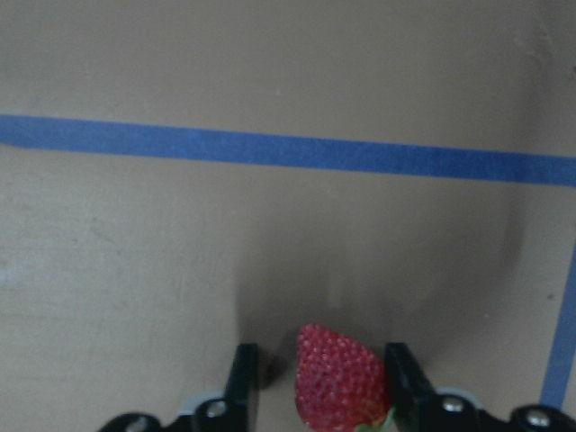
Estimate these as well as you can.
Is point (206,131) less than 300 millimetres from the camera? yes
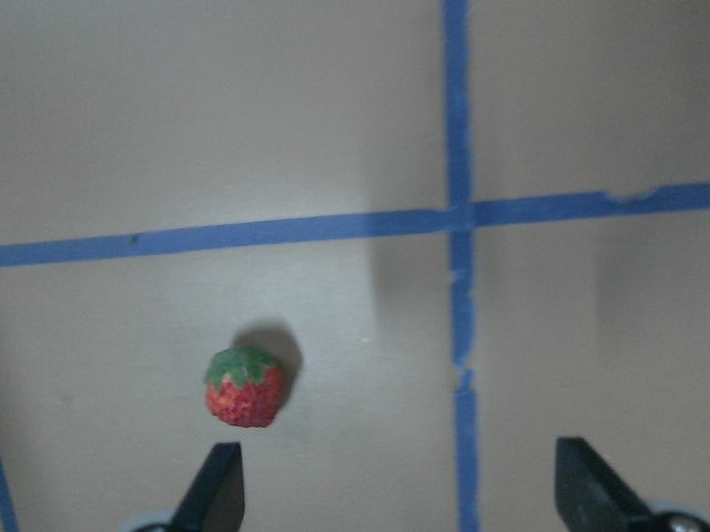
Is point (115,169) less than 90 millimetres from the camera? no
